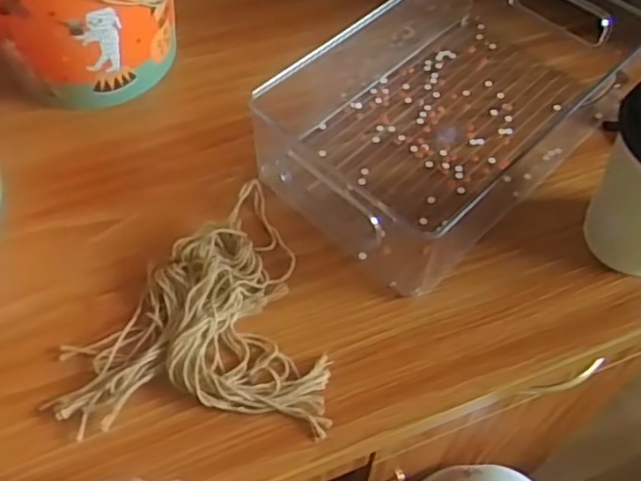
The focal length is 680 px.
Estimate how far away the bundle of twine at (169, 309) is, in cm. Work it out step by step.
Endpoints: (40, 406), (324, 405)
True size ≈ 17.3 cm
Size in the image = √((324 − 40)² + (406 − 405)²) = 284 px
Distance from the camera = focal length × true size ÷ size in the image = 680 × 17.3 ÷ 284 = 41.4 cm
